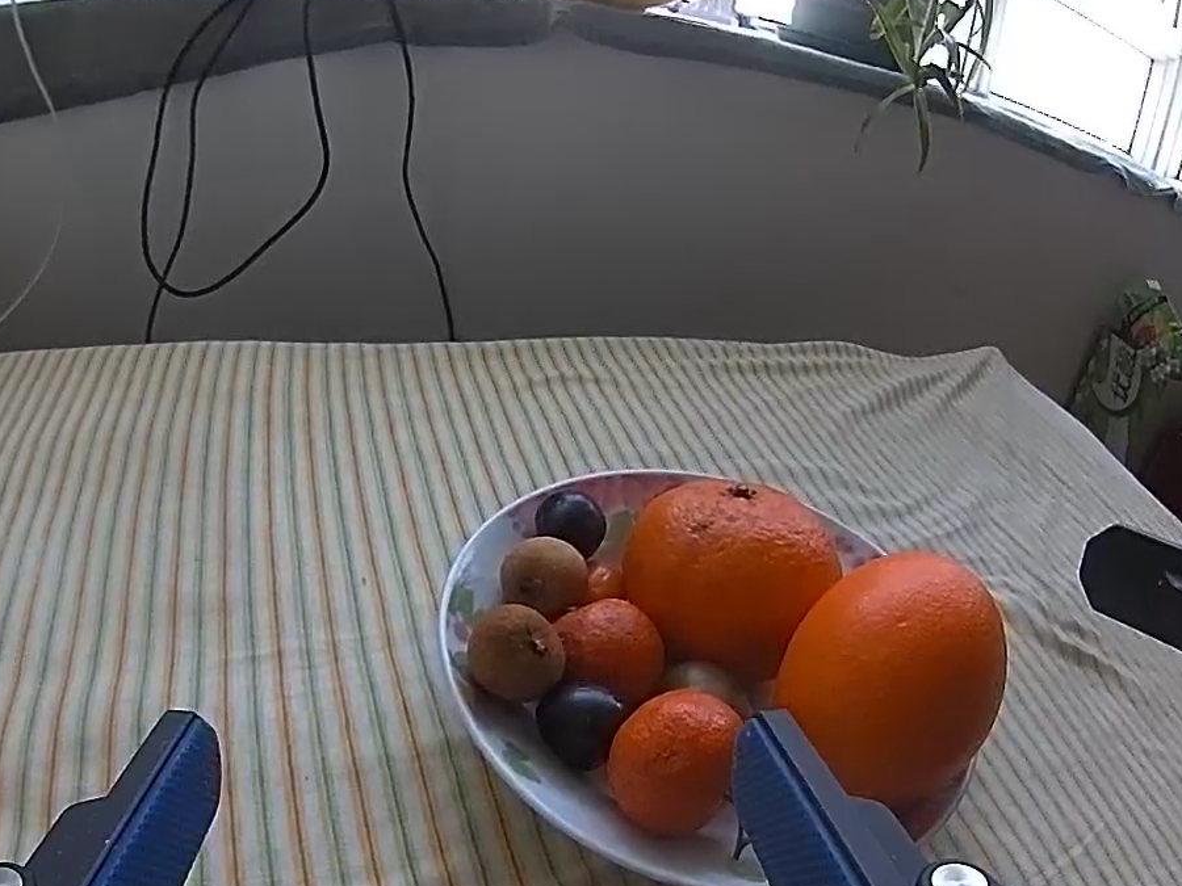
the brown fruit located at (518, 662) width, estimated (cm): 2.6
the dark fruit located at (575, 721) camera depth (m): 0.202
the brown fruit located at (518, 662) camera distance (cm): 20.7
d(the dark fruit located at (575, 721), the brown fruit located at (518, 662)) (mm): 22
